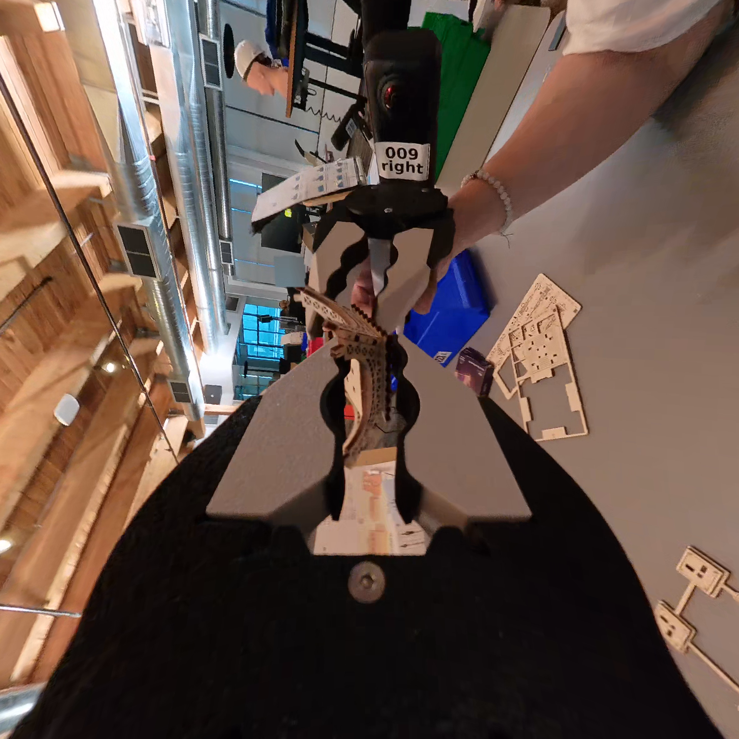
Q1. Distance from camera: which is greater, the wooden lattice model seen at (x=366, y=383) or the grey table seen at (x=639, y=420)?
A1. The grey table.

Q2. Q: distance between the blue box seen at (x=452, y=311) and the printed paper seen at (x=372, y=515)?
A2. Roughly 36.6 centimeters.

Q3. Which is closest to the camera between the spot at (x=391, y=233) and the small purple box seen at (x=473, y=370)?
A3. The spot at (x=391, y=233).

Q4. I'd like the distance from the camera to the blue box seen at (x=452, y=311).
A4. Roughly 50.7 centimeters.

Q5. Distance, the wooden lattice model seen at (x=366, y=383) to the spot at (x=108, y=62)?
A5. Roughly 394.4 centimeters.

